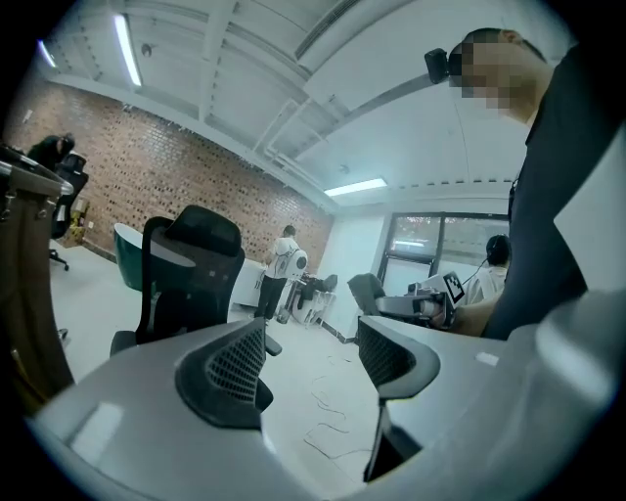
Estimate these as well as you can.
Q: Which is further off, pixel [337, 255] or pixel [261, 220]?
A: pixel [337, 255]
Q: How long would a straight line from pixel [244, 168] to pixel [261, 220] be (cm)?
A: 101
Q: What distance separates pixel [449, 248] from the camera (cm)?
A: 193
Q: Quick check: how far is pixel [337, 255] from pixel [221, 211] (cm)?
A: 245
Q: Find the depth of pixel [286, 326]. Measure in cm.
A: 237
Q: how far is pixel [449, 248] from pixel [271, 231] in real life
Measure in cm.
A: 318
